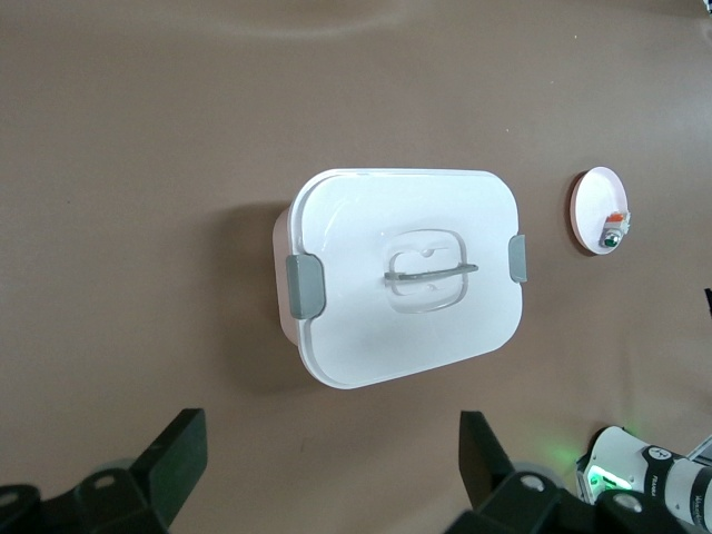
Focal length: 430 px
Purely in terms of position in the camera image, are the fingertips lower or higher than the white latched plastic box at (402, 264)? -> In the camera image, the fingertips appear lower than the white latched plastic box at (402, 264).
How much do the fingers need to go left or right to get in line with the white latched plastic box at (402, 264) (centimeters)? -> I'd say 5.8 centimeters right.
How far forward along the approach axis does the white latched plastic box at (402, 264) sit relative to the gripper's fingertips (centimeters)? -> 33.2 centimeters.
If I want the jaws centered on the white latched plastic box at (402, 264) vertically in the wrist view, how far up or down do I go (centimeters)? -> You need 4.2 centimeters up.
